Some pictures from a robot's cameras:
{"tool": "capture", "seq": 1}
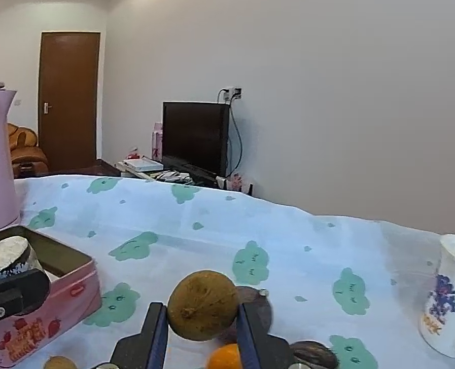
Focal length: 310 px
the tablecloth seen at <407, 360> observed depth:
0.210 m
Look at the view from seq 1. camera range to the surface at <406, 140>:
1.100 m
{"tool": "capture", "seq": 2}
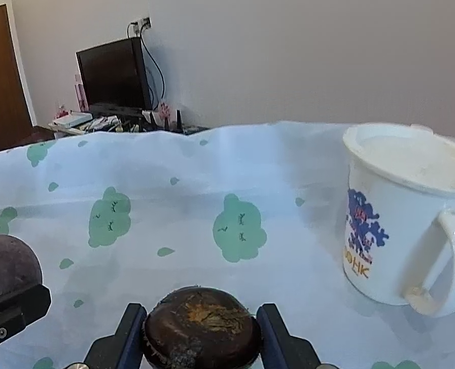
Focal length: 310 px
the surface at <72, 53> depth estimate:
2.283 m
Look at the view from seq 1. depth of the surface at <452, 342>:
0.207 m
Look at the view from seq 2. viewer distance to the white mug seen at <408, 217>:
0.142 m
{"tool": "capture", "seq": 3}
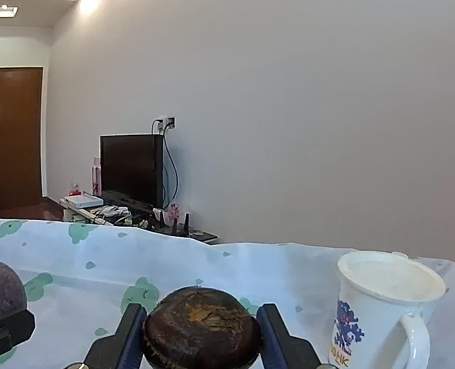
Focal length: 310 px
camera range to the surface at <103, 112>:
2.513 m
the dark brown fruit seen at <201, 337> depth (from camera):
0.093 m
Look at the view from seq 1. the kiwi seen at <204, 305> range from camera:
0.105 m
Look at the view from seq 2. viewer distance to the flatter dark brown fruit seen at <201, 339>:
0.092 m
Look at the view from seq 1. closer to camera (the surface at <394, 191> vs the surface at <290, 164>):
The surface at <394, 191>
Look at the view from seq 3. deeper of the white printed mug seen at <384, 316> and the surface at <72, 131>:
The surface at <72, 131>
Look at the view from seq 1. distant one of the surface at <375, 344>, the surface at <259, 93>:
The surface at <259, 93>
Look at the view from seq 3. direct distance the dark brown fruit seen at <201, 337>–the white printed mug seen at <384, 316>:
0.161 m
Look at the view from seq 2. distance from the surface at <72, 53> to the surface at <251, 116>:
1.865 m
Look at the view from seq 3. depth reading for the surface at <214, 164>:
1.645 m
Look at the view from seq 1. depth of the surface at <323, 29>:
1.348 m
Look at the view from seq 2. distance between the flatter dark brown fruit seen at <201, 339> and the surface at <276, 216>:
0.178 m
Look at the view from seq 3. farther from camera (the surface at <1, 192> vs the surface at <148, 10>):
The surface at <1, 192>
